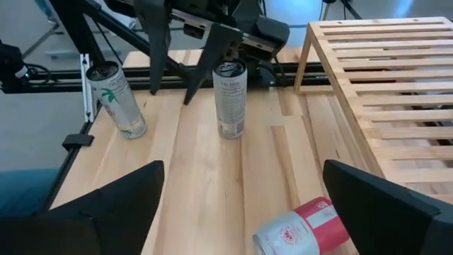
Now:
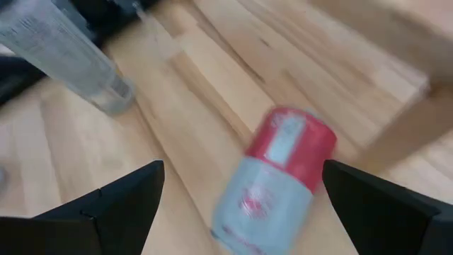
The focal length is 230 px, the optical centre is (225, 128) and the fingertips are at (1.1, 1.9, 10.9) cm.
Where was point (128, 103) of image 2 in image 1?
[236, 136]
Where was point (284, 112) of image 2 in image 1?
[328, 203]
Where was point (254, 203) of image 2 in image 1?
[289, 235]
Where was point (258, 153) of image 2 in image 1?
[302, 214]
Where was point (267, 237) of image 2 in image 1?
out of view
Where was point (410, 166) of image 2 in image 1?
out of view
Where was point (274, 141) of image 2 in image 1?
[315, 214]
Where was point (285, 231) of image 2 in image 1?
out of view
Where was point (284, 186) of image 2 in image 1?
[308, 239]
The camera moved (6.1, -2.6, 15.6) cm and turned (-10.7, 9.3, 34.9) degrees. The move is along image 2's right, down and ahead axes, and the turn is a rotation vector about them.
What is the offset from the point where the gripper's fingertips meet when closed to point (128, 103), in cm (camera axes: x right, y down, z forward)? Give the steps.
In image 1: (236, 136)
Lens distortion: small
Corrected for the turn = (236, 136) rotated by (10.7, -9.3, -34.9) degrees = (190, 99)
Parallax in x = 190 - 128 = 62 px
Pixels from centre = 190 - 225 = -35 px
Depth = (focal length * move right - pixels from centre * move ahead) / parallax = (230 * 6.1 - (-35) * 15.6) / 62 = (1403 - (-546)) / 62 = 1949 / 62 = 31.4 cm
Right of the camera = (x - centre x) * depth / focal length = (128 - 225) * 31.4 / 230 = -13.2 cm
Down from the camera = (y - centre y) * depth / focal length = (103 - 128) * 31.4 / 230 = -3.4 cm
From the fingertips = (right, down, depth) - fingertips = (-13.2, -3.4, 31.4) - (1.1, 1.9, 10.9) = (-14.3, -5.3, 20.5) cm
Would the fingertips close on that exact spot? no
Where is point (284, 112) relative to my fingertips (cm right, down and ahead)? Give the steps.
In image 1: (328, 203)
Lens distortion: small, but the shift is too small to rely on once the turn is undone
Depth by eye ≈ 18.9 cm
Right of the camera = (x - centre x) * depth / focal length = (284 - 225) * 18.9 / 230 = 4.8 cm
Down from the camera = (y - centre y) * depth / focal length = (112 - 128) * 18.9 / 230 = -1.3 cm
From the fingertips = (right, down, depth) - fingertips = (4.8, -1.3, 18.9) - (1.1, 1.9, 10.9) = (3.7, -3.2, 8.0) cm
Would the fingertips close on that exact spot? no
